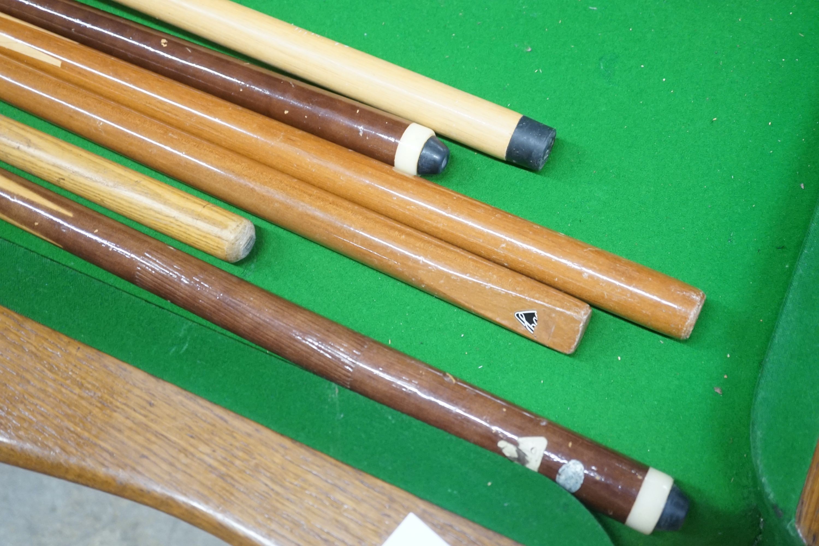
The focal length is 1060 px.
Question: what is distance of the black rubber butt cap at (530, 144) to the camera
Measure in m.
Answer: Approx. 0.649 m.

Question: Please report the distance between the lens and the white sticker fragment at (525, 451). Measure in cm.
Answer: Approx. 60.2 cm.

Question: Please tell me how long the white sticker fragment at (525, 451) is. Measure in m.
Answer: Approx. 0.026 m.

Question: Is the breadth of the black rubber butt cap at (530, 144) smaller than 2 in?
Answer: Yep.

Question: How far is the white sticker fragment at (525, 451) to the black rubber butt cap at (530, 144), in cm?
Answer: Approx. 18.7 cm.

